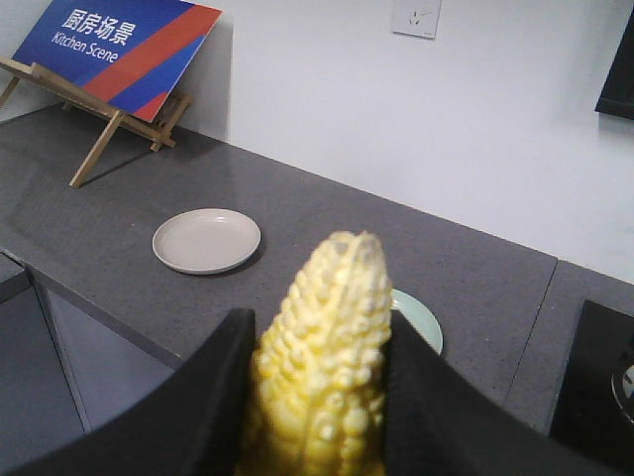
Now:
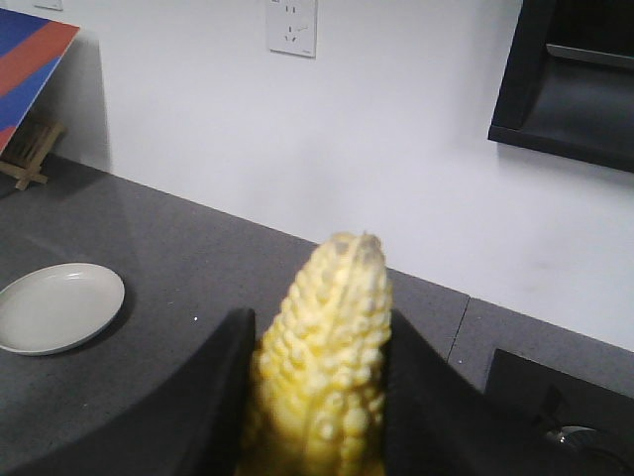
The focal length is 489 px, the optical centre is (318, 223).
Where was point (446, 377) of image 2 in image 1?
on the gripper
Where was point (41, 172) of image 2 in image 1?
[170, 137]
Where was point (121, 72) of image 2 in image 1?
[250, 52]
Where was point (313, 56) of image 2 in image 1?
[433, 37]
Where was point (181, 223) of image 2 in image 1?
[293, 185]
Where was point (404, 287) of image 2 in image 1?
[495, 248]
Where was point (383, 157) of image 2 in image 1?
[488, 129]
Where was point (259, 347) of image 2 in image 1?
on the gripper
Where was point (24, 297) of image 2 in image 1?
[177, 232]
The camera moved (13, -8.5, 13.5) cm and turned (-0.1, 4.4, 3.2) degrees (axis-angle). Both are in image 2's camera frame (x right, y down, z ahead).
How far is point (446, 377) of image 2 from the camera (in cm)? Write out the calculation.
In image 1: it moves with the camera, so can't triangulate
Estimated depth ≈ 8.3 cm
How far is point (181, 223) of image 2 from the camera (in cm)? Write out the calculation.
In image 1: (293, 185)
Lens distortion: small
With the camera's turn undone = (293, 185) rotated by (0.1, -4.4, -3.2) degrees = (253, 186)
Disparity in x = 253 − 181 = 72 px
Pixels from centre = 253 − 318 = -65 px
Depth = (focal length × move right − pixels from centre × move ahead) / disparity = (489 × 13 − (-65) × 13.5) / 72 = (6357 − (-877.5)) / 72 = 7234.5 / 72 = 100.5 cm
